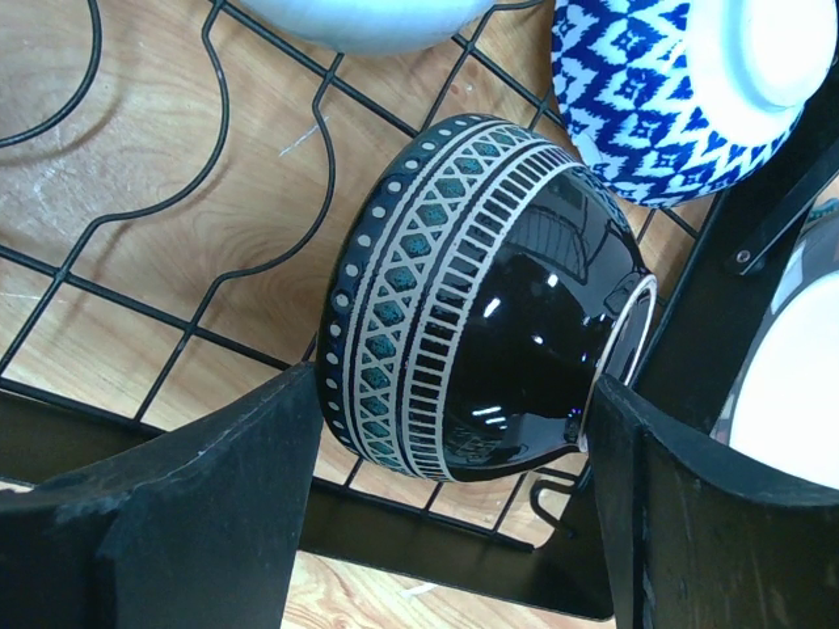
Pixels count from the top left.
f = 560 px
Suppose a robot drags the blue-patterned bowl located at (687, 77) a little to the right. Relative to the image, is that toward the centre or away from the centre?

Away from the centre

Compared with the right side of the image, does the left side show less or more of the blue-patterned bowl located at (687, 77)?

Less

